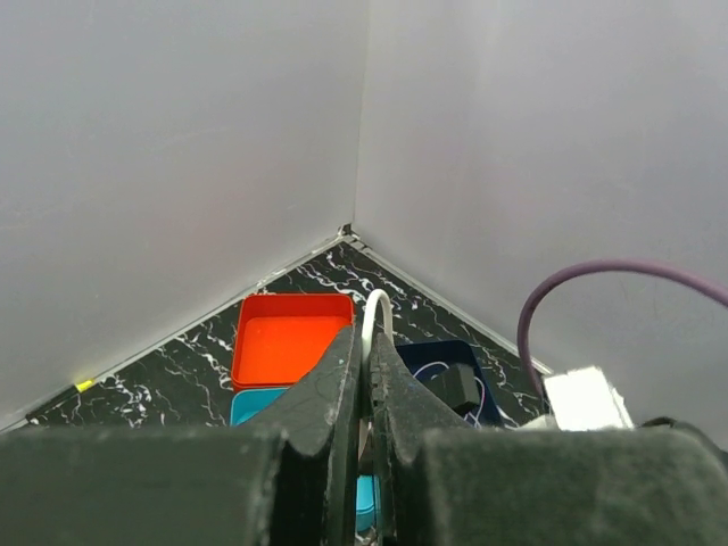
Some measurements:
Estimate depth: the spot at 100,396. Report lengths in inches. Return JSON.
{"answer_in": 28.9}
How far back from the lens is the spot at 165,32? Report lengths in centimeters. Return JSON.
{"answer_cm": 60.3}
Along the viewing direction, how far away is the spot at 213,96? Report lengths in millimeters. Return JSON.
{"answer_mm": 694}
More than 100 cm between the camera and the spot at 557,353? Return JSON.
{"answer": false}
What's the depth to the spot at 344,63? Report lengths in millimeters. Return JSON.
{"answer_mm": 835}
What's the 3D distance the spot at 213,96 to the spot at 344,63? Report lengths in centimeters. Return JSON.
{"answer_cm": 25.1}
